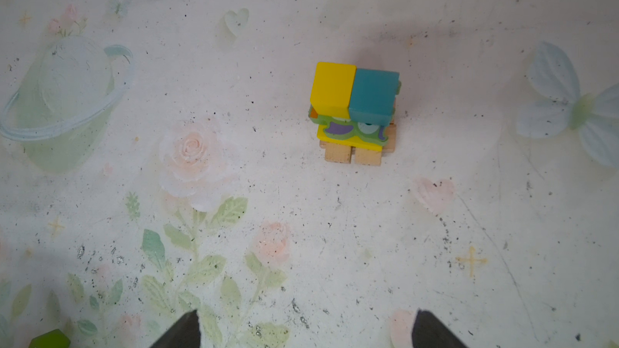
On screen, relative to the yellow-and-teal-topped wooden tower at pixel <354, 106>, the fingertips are lower.
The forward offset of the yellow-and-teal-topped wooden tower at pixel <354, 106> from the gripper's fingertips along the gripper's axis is 12.6 cm.
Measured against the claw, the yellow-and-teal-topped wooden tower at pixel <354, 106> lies right.
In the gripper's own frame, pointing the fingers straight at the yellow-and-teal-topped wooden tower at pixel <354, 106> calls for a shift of 3.7 cm right and 4.7 cm up.
